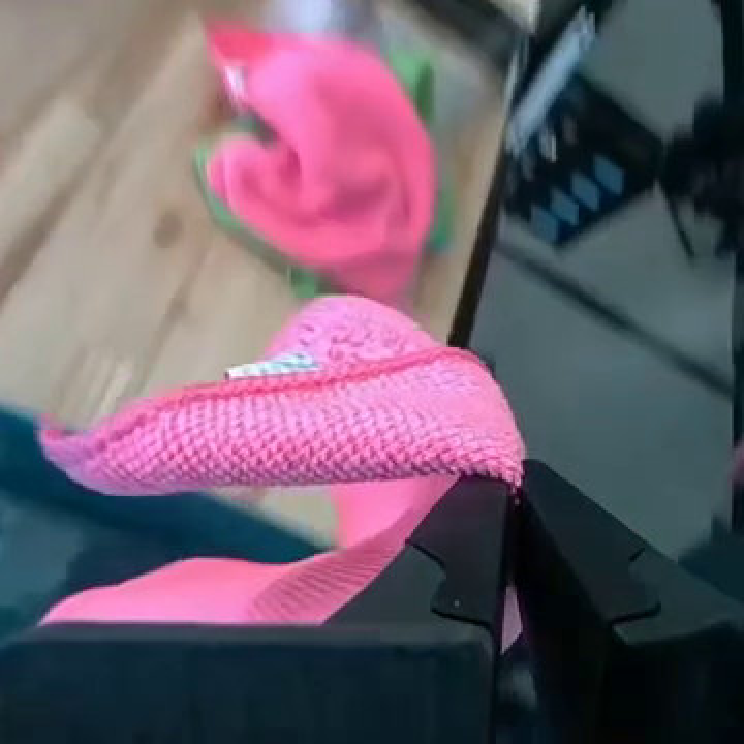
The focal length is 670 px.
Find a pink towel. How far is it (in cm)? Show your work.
Pixel: (329, 187)
Edge pixels: (214, 153), (434, 180)
Span in pixels = √((434 - 214)² + (180 - 153)²) = 222 px
True span ≈ 17.8 cm
Distance from the camera = focal length · true span / span in pixels = 670 · 17.8 / 222 = 53.7 cm
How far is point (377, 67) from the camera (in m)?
0.544
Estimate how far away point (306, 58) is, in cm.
53.0
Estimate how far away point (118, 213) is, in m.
0.495
